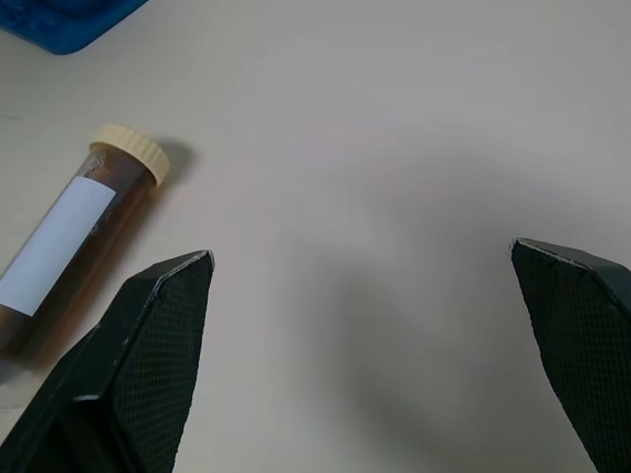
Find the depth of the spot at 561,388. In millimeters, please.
80 millimetres

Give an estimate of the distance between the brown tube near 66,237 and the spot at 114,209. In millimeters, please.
21 millimetres

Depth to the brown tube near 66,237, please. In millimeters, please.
169 millimetres

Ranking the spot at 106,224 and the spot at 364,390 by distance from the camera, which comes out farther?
the spot at 106,224

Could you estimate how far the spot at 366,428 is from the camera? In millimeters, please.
124 millimetres

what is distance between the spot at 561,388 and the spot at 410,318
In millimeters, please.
64 millimetres

